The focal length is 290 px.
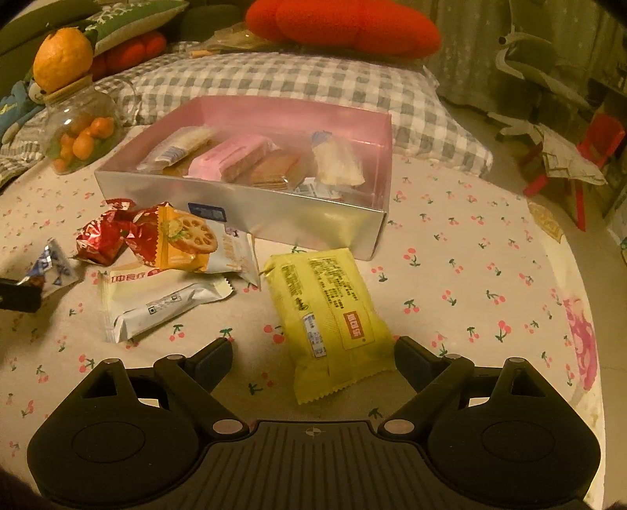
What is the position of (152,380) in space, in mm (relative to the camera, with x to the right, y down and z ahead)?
(-50, 34, 75)

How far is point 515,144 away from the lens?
1.306 m

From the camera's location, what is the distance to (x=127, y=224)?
0.157 metres

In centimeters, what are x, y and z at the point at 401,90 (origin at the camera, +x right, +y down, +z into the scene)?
(11.4, -23.7, 31.9)

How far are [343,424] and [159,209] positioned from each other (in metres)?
0.167

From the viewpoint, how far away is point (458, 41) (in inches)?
48.40

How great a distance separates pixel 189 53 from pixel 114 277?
58.0 cm

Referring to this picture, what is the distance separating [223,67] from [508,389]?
484 mm

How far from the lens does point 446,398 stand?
67 mm

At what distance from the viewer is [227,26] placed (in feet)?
2.057

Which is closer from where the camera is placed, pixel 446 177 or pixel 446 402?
pixel 446 402

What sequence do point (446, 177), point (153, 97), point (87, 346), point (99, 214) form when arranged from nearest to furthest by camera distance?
1. point (87, 346)
2. point (99, 214)
3. point (446, 177)
4. point (153, 97)

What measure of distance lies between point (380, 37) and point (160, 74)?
35.9cm

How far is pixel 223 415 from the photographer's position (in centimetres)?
6.1

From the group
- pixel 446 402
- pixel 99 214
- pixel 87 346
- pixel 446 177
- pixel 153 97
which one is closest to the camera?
pixel 446 402

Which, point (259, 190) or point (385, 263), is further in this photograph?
point (385, 263)

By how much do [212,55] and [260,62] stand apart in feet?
0.518

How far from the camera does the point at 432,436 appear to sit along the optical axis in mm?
51

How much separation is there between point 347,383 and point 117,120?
0.468m

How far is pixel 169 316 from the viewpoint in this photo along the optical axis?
6.22 inches

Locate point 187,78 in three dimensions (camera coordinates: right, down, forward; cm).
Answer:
(-19.1, -28.8, 33.9)

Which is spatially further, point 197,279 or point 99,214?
point 99,214

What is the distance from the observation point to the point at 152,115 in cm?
35.7
